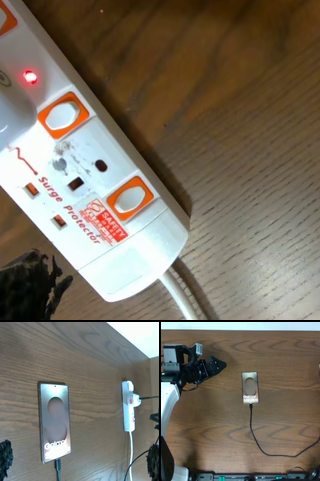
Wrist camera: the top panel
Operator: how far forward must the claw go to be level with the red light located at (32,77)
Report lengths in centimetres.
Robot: ~7.9 centimetres.
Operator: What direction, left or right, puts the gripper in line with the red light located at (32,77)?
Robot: Left.
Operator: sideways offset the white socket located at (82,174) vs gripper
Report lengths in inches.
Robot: 2.3 inches to the left.
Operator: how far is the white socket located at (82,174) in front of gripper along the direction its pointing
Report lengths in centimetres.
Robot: ~6.9 centimetres.
